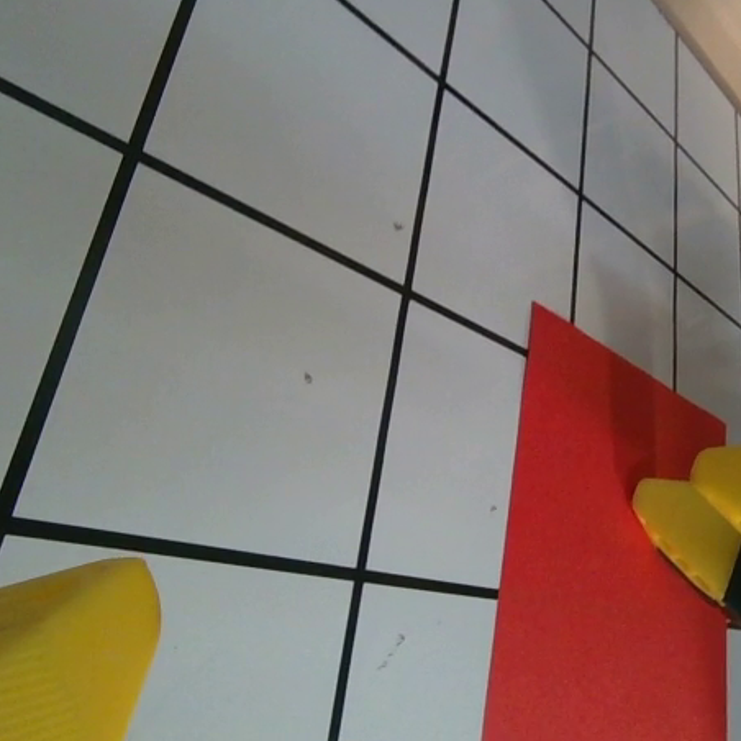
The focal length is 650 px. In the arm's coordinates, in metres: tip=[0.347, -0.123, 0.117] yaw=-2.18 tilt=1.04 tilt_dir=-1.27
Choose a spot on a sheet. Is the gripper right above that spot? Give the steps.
Sheet: pixel (600, 600)
Going straight down, the gripper lands at: (169, 570)
Error right in the image ≈ 0.193 m
Error up in the image ≈ -0.018 m
Image right, in the arm's axes = (cos(yaw), sin(yaw)) = (cos(-2.18), sin(-2.18)) = (-0.572, -0.820)
Image up, in the arm's axes = (-sin(yaw), cos(yaw)) = (0.820, -0.572)
Move = error right × image right + error up × image up = 0.193 × (-0.572, -0.820) + (-0.018) × (0.820, -0.572) = (-0.125, -0.148) m
Target = tip + move = (0.347, -0.123) + (-0.125, -0.148) = (0.222, -0.271) m
Distance to move = √((-0.125)² + (-0.148)²) = 0.194 m
Lined up (within 0.02 m)? 0.194 ≥ 0.02, so no
